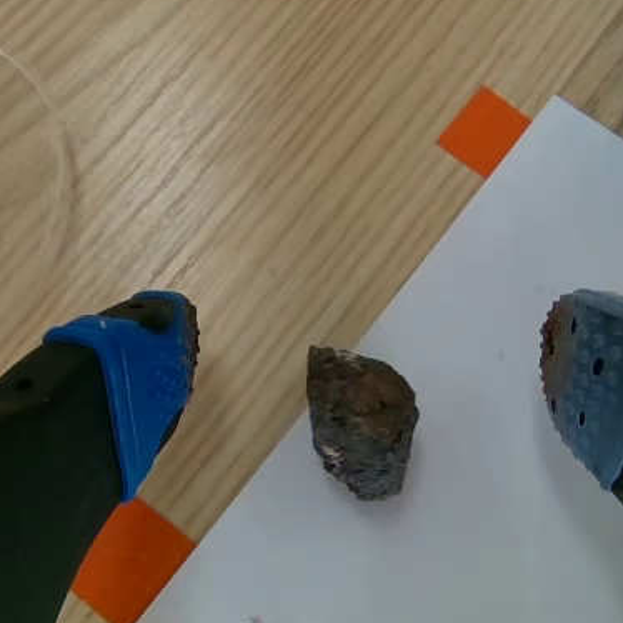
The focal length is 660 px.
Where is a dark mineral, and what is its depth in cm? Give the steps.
Position in the image: (360, 423)
Edge pixels: (310, 423), (417, 423)
Span in the image = 417 - 310 = 107 px
Real span ~ 1.8 cm
Distance from the camera = focal length * real span / span in the image = 660 * 1.8 / 107 = 11.1 cm
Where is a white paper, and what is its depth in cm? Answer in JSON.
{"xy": [523, 610], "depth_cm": 12.0}
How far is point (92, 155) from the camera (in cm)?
14.1
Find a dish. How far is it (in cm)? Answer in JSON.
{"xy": [60, 159], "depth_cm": 14.1}
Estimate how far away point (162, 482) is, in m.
0.124
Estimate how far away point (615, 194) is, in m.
0.143
